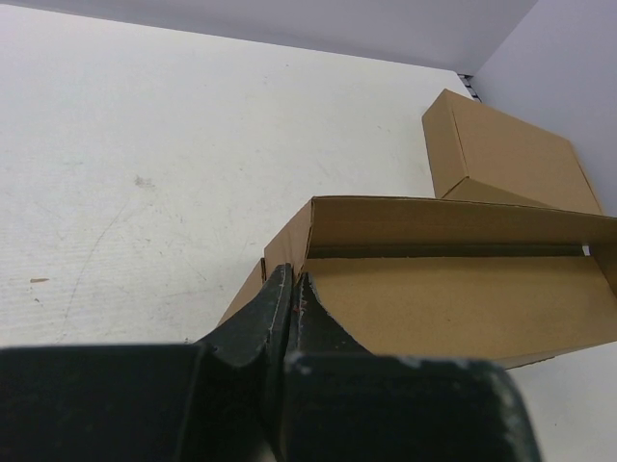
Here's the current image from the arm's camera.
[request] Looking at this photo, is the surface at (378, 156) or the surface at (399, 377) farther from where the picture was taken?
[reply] The surface at (378, 156).
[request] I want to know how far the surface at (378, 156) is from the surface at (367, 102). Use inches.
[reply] 4.1 inches.
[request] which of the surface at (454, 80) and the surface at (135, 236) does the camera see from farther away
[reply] The surface at (454, 80).
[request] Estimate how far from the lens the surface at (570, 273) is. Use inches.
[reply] 9.5 inches.
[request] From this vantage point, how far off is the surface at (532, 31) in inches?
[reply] 27.4 inches.
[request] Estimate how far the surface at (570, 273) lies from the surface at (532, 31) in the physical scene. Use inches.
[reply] 25.9 inches.
